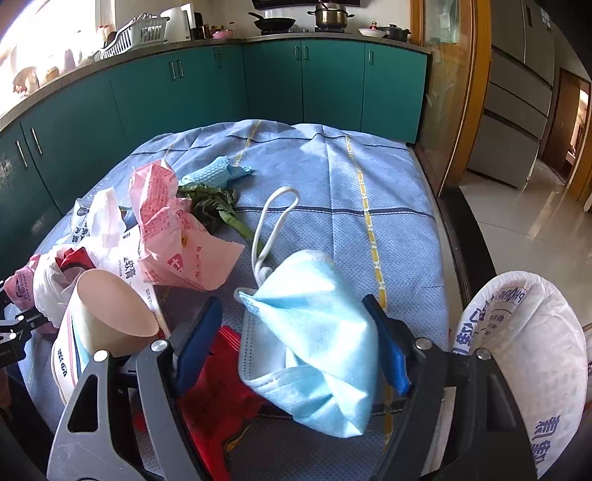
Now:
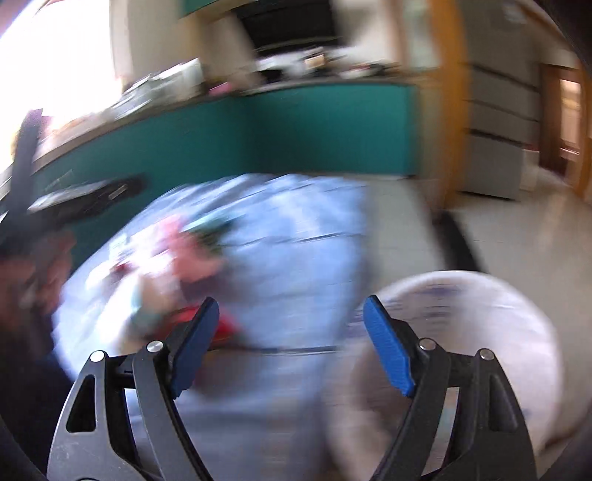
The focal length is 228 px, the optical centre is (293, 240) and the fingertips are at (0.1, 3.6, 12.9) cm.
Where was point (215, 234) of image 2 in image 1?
[224, 192]
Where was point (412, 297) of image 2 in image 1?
[493, 299]
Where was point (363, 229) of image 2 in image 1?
[422, 205]
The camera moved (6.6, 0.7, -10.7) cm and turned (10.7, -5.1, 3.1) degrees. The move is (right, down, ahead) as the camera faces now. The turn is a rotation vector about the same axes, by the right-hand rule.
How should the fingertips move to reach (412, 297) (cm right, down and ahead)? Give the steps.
Same point in image 1: (493, 299)
Lens distortion: too large to triangulate
Estimated depth ≈ 24.2 cm
Right of the camera ≈ 14.4 cm
Down from the camera ≈ 6.9 cm
Offset = (right, down, depth) − fingertips = (14.4, 6.9, 24.2) − (0.1, 3.6, 12.9) = (14.3, 3.3, 11.3) cm
If I closed now, would that point be between the fingertips? no
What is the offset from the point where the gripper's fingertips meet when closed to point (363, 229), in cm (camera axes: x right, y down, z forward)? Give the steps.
Same point in image 1: (422, 205)
Lens distortion: too large to triangulate
Estimated depth ≈ 33.1 cm
Right of the camera ≈ 10.5 cm
Down from the camera ≈ -1.6 cm
Offset = (right, down, depth) − fingertips = (10.5, -1.6, 33.1) − (0.1, 3.6, 12.9) = (10.4, -5.2, 20.2) cm
If I closed now, would that point be between the fingertips? no
